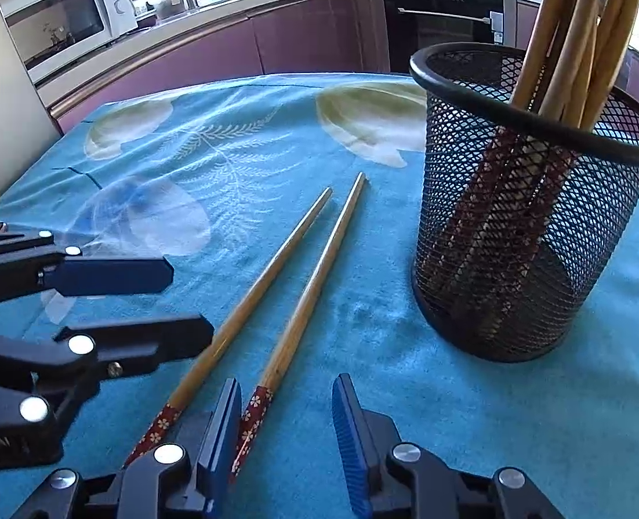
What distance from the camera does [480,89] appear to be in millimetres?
119

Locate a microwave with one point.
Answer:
[68, 22]

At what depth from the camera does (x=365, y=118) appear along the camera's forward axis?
0.898 feet

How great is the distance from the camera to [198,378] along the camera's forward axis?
13.2 cm

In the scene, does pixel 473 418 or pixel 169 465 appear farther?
pixel 473 418

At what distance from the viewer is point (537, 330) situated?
0.114 metres

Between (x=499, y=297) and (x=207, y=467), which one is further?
(x=499, y=297)

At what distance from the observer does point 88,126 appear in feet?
1.293

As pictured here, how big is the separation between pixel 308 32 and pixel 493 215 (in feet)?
5.155

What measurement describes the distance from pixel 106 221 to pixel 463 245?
0.770ft

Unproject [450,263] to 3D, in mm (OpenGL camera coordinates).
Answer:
(47, -1, -121)

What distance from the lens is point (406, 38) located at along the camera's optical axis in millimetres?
1955

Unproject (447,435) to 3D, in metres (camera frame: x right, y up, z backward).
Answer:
(0.047, -0.061, -0.110)

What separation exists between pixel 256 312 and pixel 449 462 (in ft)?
0.337

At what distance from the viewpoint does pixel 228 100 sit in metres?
0.321

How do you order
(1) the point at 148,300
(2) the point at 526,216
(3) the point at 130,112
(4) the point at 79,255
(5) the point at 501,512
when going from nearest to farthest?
(5) the point at 501,512
(2) the point at 526,216
(4) the point at 79,255
(1) the point at 148,300
(3) the point at 130,112

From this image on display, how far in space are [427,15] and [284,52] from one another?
49.53 inches

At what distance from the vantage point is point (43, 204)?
0.274 metres
